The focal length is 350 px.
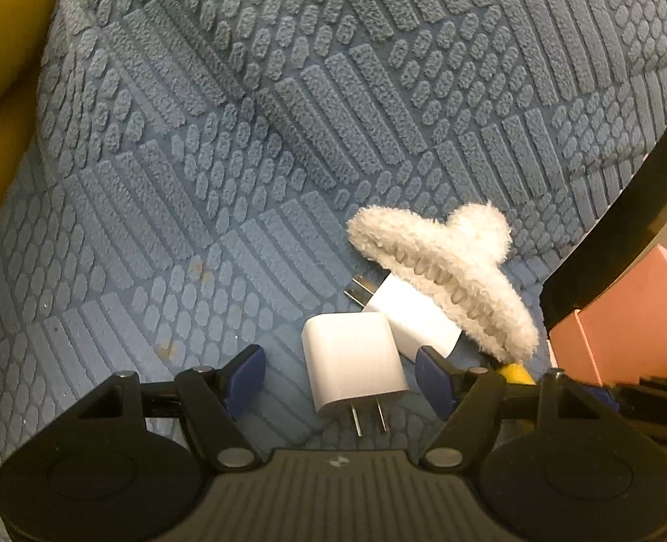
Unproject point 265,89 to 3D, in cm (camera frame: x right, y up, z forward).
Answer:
(-2.9, 7.6, 13.5)

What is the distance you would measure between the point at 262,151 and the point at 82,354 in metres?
0.128

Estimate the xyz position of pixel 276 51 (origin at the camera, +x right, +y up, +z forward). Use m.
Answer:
(-0.024, 0.089, 0.123)

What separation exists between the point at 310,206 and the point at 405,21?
10.1cm

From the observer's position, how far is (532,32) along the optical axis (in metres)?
0.114

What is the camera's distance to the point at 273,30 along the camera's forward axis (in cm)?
11.6

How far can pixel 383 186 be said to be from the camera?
6.87 inches

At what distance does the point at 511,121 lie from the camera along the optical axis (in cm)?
14.8

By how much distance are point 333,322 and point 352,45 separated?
122mm

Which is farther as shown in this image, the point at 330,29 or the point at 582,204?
the point at 582,204

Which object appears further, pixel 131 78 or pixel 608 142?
pixel 608 142

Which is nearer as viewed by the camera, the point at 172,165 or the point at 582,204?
the point at 172,165

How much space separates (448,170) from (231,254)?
0.386ft

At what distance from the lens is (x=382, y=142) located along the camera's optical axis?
6.23 inches

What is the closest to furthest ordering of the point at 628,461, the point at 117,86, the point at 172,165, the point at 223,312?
the point at 628,461 < the point at 117,86 < the point at 172,165 < the point at 223,312

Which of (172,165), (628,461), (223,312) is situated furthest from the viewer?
(223,312)

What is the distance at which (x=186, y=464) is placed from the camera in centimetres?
5.6

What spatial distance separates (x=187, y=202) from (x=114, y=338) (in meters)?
0.073

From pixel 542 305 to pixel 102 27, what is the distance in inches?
13.46

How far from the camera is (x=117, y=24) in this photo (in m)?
0.096

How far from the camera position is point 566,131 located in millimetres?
149

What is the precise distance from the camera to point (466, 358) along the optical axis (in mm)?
201

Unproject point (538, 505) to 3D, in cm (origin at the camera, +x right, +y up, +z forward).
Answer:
(3.4, -3.9, 4.2)
